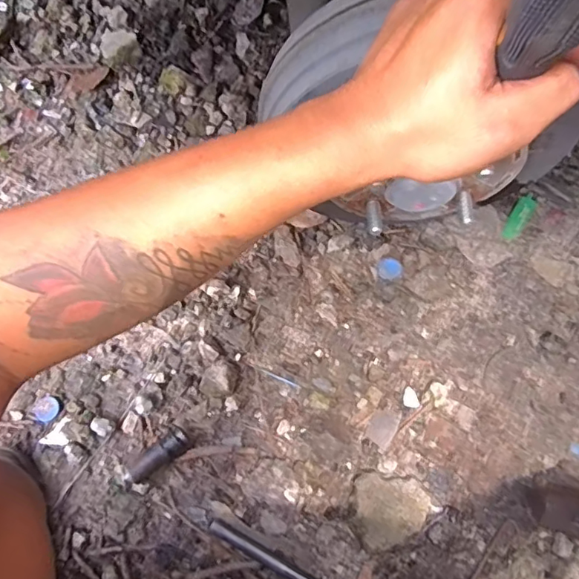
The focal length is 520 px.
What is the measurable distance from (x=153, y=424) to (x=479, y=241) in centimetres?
48.8

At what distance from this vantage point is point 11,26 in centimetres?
82.2

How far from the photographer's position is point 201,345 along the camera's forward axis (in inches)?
26.38

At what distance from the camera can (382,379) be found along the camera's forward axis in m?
0.655

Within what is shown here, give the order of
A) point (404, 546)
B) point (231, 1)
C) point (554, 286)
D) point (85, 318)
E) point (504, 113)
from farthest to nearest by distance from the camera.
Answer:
point (231, 1)
point (554, 286)
point (404, 546)
point (85, 318)
point (504, 113)

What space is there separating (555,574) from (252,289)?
0.493 metres

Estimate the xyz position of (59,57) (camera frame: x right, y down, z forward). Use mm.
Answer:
(-358, -360, 810)

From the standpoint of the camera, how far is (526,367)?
660mm

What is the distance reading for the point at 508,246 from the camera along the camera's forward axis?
0.701 meters

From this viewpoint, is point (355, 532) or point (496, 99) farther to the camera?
point (355, 532)

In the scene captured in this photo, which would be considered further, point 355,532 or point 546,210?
point 546,210

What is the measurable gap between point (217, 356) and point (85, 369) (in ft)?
0.568

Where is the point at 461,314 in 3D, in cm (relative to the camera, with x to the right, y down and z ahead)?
(22.4, 3.2, 68.0)

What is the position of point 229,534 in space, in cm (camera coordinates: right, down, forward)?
(-7.0, 28.6, 60.9)

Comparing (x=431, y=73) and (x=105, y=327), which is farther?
(x=105, y=327)

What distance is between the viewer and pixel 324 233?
2.340ft

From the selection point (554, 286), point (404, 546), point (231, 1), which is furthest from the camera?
point (231, 1)

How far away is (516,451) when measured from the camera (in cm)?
63.4

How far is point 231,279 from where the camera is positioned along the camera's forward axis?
2.283ft

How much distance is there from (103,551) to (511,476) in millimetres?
491

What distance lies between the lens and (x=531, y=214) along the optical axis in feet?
2.332

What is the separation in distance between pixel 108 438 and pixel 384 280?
404 mm

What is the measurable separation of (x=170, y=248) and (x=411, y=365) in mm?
473
